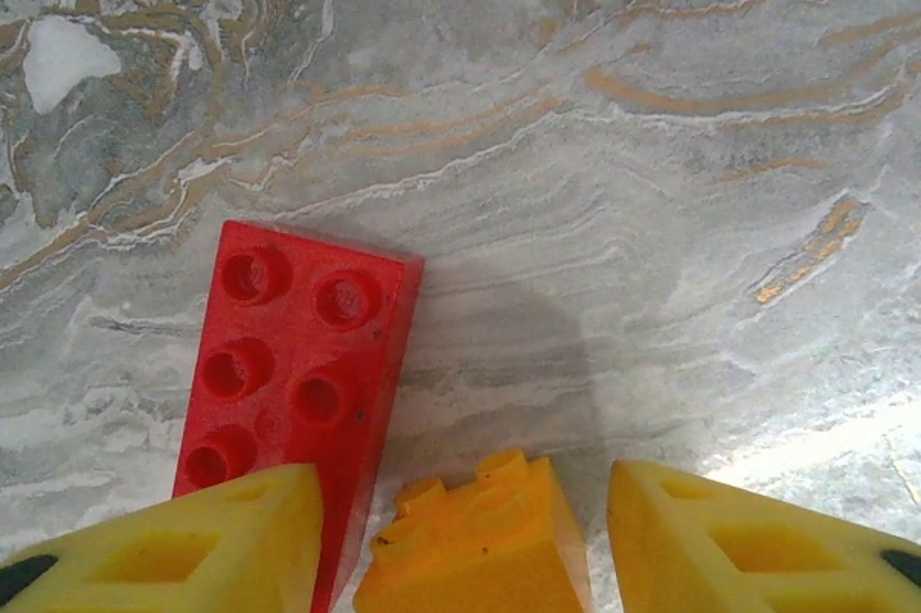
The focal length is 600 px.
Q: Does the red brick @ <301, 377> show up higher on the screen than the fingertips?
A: yes
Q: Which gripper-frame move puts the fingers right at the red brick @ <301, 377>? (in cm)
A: 2.6 centimetres to the left, 1.4 centimetres up, 1.1 centimetres forward
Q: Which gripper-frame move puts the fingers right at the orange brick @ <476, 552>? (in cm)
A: 0.2 centimetres to the right, 0.1 centimetres down, 1.0 centimetres back
